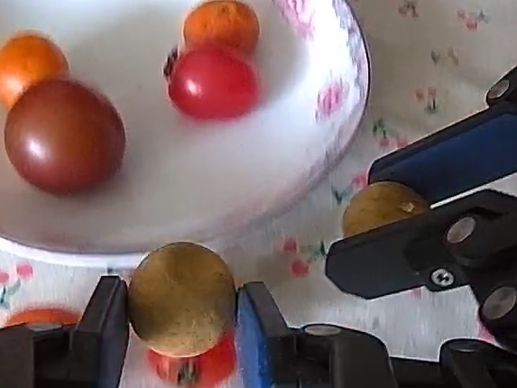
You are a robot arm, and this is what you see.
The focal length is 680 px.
If x-coordinates increased from the right edge toward the left edge, would the orange at (23, 60) have a lower x-coordinate than the dark red tomato at (209, 85)?
=> no
Suppose the robot picks up the dark red tomato at (209, 85), then the orange at (23, 60). Which way does its hand move between the picks, right or left?
=> left
Suppose the photo fades out column by column, beginning on the left. Is the brown round fruit at (64, 129) gone before the middle of the picture?
=> yes
